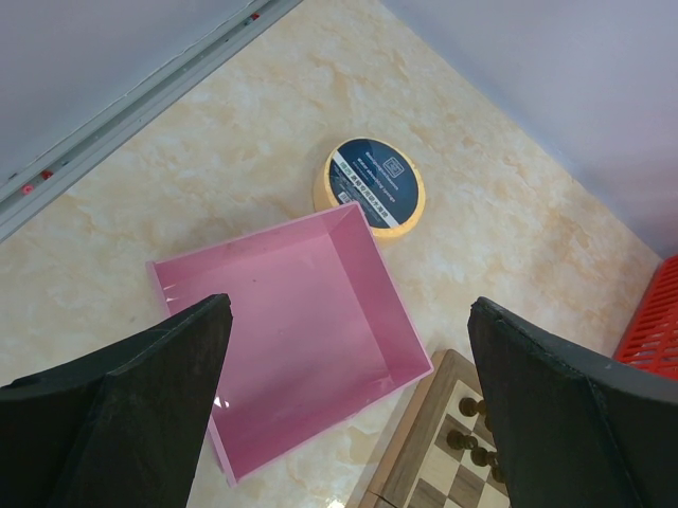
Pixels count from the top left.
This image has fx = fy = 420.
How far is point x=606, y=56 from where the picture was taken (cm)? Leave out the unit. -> 46.4
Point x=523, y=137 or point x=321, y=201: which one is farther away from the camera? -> point x=523, y=137
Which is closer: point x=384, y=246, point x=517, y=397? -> point x=517, y=397
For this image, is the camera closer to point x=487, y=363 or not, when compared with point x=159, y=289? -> Yep
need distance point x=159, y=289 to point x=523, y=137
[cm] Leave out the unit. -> 50.7
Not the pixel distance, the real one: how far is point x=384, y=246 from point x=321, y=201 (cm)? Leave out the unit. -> 7.7
